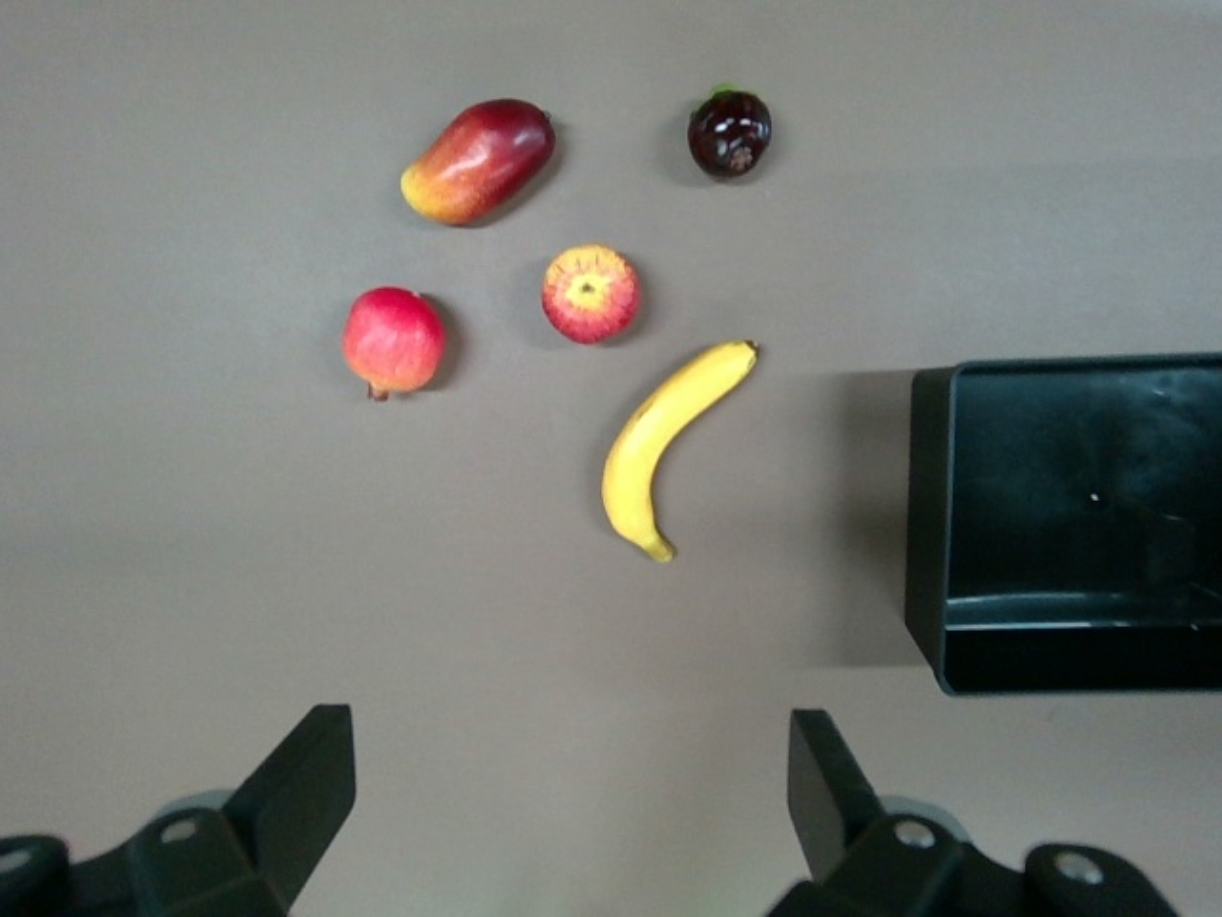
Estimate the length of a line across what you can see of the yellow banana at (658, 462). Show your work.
True size ≈ 16.4 cm
Edges: (625, 539), (707, 349)
Apparent size = √((707 - 625)² + (539 - 349)²) = 207 px
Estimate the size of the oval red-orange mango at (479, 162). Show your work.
True size ≈ 11.3 cm
Edges: (426, 216), (535, 107)
Apparent size = √((535 - 426)² + (216 - 107)²) = 154 px
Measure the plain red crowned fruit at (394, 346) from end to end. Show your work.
True size ≈ 8.2 cm
Edges: (380, 287), (407, 394)
Apparent size = √((407 - 380)² + (394 - 287)²) = 110 px
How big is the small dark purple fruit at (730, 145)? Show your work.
True size ≈ 5.8 cm
Edges: (730, 90), (730, 176)
Apparent size = 176 - 90 = 86 px
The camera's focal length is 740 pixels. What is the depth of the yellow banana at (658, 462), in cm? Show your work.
Depth = focal length · true size / apparent size = 740 · 16.4 / 207 = 58.6 cm
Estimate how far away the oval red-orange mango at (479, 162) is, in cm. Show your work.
Depth = focal length · true size / apparent size = 740 · 11.3 / 154 = 54.3 cm
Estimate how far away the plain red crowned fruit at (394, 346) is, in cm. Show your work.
Depth = focal length · true size / apparent size = 740 · 8.2 / 110 = 55.2 cm
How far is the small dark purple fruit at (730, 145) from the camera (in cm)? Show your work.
Depth = focal length · true size / apparent size = 740 · 5.8 / 86 = 49.9 cm
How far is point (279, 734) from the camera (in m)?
0.68
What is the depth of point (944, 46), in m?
0.55
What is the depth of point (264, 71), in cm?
57.8
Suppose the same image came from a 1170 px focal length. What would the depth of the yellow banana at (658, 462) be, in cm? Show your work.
Depth = focal length · true size / apparent size = 1170 · 16.4 / 207 = 92.7 cm
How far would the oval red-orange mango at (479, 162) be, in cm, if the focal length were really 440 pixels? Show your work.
Depth = focal length · true size / apparent size = 440 · 11.3 / 154 = 32.3 cm
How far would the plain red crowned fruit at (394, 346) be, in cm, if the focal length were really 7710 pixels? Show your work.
Depth = focal length · true size / apparent size = 7710 · 8.2 / 110 = 574.7 cm
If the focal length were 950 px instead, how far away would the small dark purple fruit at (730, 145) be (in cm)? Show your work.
Depth = focal length · true size / apparent size = 950 · 5.8 / 86 = 64.1 cm
